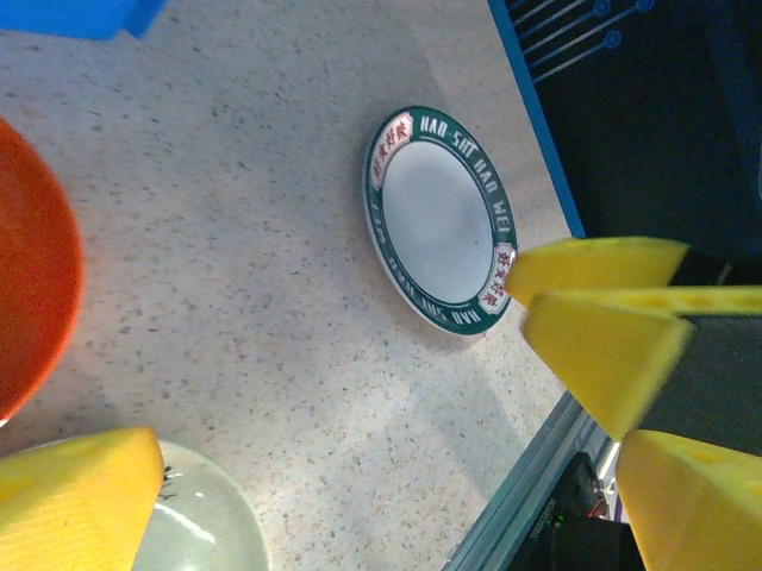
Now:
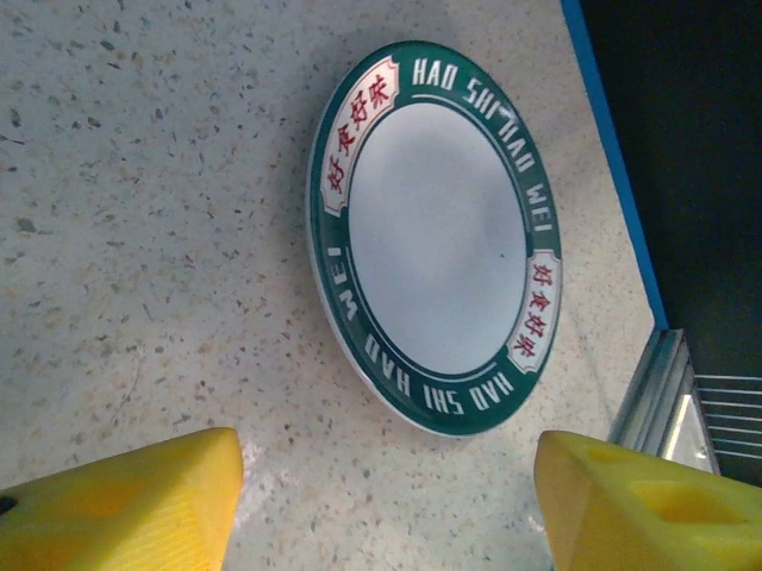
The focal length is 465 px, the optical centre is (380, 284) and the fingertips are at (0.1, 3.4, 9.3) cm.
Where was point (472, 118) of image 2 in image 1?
[456, 155]
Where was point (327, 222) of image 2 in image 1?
[372, 190]
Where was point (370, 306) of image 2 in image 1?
[392, 243]
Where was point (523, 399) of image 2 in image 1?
[487, 327]
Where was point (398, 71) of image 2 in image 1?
[412, 122]
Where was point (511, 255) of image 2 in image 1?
[482, 242]
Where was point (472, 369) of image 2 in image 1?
[454, 302]
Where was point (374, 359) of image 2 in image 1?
[393, 270]
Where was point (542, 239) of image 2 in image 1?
[503, 236]
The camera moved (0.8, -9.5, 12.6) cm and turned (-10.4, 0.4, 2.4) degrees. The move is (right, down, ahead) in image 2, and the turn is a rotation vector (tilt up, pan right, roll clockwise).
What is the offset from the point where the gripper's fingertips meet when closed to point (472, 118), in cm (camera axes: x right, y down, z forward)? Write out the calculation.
In image 1: (456, 155)
Lens distortion: small
Without the rotation = (456, 155) rotated by (10.4, -0.4, -2.4) degrees = (450, 55)
Parallax in y = 55 - 118 = -63 px
Pixels from centre = 55 - 284 = -229 px
Depth = (focal length * move down - pixels from centre * move ahead) / parallax = (465 * (-9.5) - (-229) * 12.6) / (-63) = (-4417.5 - (-2885.4)) / (-63) = -1532.1 / (-63) = 24.3 cm
Right of the camera = (x - centre x) * depth / focal length = (472 - 380) * 24.3 / 465 = 4.8 cm
Down from the camera = (y - centre y) * depth / focal length = (118 - 284) * 24.3 / 465 = -8.7 cm
Offset = (right, down, depth) - fingertips = (4.8, -8.7, 24.3) - (0.1, 3.4, 9.3) = (4.7, -12.1, 15.0) cm
Would the fingertips close on that exact spot? no
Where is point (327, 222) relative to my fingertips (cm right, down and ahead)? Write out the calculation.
In image 1: (372, 190)
Lens distortion: small
Without the rotation = (372, 190) rotated by (10.4, -0.4, -2.4) degrees = (362, 98)
Parallax in y = 98 - 222 = -124 px
Pixels from centre = 98 - 284 = -186 px
Depth = (focal length * move down - pixels from centre * move ahead) / parallax = (465 * (-9.5) - (-186) * 12.6) / (-124) = (-4417.5 - (-2343.6)) / (-124) = -2073.9 / (-124) = 16.7 cm
Right of the camera = (x - centre x) * depth / focal length = (327 - 380) * 16.7 / 465 = -1.9 cm
Down from the camera = (y - centre y) * depth / focal length = (222 - 284) * 16.7 / 465 = -2.2 cm
Offset = (right, down, depth) - fingertips = (-1.9, -2.2, 16.7) - (0.1, 3.4, 9.3) = (-2.0, -5.6, 7.4) cm
Would the fingertips close on that exact spot? no
